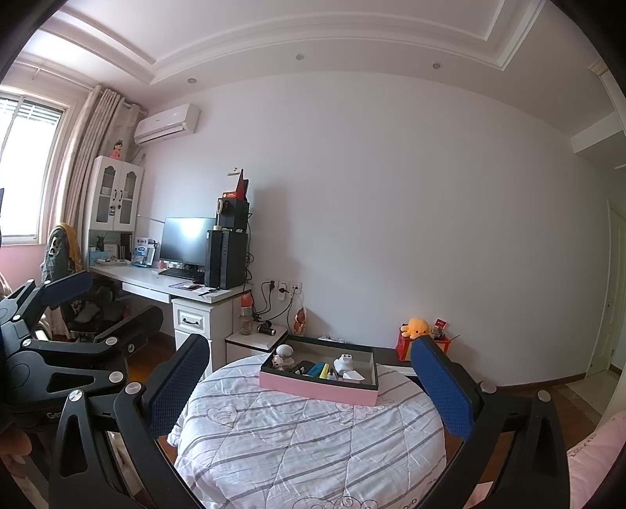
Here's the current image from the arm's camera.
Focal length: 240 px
Query: Is point (x=323, y=249) at less than 2.6 ft from the camera? Answer yes or no.
Result: No.
Query: If I'm looking through this camera, how far away is point (x=299, y=227)? I need it in feet.
Result: It's roughly 6 ft from the lens.
Query: Tell which is farther away: point (x=364, y=273) or point (x=214, y=337).
Result: Point (x=364, y=273), it's more distant.
